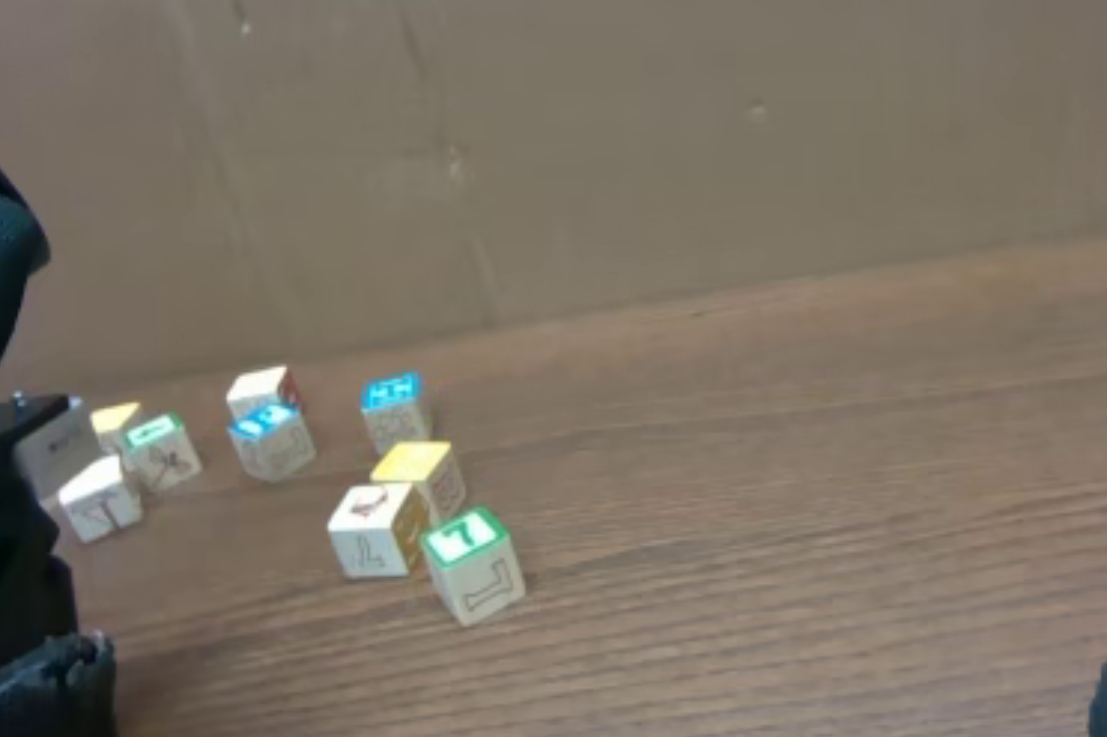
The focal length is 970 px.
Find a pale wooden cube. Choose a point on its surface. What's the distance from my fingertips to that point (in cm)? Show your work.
Where the fingertips would meet: pixel (630, 694), depth ≈ 9.5 cm
Pale wooden cube: pixel (380, 520), depth ≈ 41.6 cm
Ahead = object depth - fingertip depth = 41.6 - 9.5 = 32.1 cm
Right of the fingertips ≈ -10.8 cm
Down from the fingertips ≈ 4.3 cm
Distance = sqrt(ahead^2 + right^2 + down^2) = sqrt(32.1^2 + (-10.8)^2 + 4.3^2) = 34.1 cm
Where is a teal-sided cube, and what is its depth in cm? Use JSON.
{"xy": [392, 398], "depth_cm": 51.6}
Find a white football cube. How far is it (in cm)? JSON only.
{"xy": [159, 458], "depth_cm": 53.4}
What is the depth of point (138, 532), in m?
0.506
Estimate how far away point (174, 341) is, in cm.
68.5
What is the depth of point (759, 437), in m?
0.469
